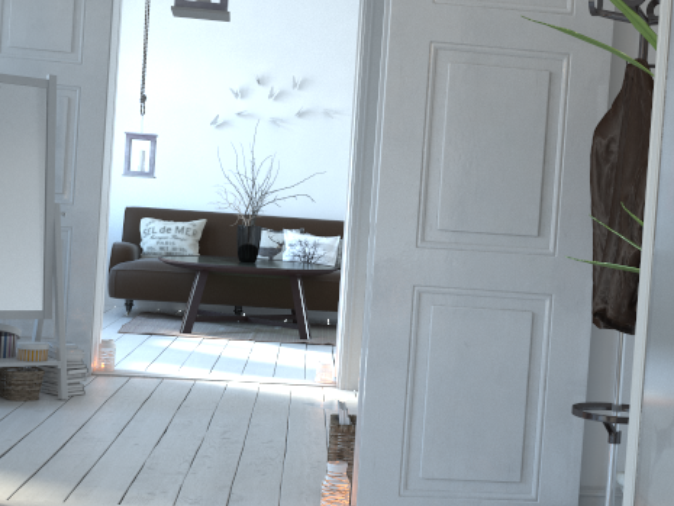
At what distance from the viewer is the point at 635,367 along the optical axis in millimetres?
2240

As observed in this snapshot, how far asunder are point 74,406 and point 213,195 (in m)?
5.07

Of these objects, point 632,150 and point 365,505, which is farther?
point 365,505

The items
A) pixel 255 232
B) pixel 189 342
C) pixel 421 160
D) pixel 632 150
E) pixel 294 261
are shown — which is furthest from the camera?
pixel 294 261

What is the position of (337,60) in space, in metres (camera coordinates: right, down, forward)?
(0.01, -1.61, 10.82)

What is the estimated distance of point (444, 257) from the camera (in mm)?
3786

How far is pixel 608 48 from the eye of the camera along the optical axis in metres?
2.70

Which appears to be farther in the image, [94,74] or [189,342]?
[189,342]

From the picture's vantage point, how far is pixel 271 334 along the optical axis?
940 cm

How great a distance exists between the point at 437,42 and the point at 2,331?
3.22 m

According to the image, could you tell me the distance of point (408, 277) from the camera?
12.4 ft

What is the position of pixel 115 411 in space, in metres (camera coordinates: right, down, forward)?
(-0.98, 0.70, 5.85)

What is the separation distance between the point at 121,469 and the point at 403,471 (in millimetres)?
1288

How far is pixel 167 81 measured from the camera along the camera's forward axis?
10.8m

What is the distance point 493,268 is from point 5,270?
2975 millimetres

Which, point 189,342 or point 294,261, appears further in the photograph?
point 294,261

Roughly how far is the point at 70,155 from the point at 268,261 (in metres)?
3.30

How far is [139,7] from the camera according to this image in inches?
424

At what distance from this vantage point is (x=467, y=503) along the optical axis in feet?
12.5

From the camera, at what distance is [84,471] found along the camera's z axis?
15.1 feet

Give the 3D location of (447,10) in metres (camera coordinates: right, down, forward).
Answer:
(0.32, -0.71, 3.76)

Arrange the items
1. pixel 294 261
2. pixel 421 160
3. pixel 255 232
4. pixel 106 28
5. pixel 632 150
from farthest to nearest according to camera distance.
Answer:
pixel 294 261 → pixel 255 232 → pixel 106 28 → pixel 421 160 → pixel 632 150

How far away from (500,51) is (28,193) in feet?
9.93
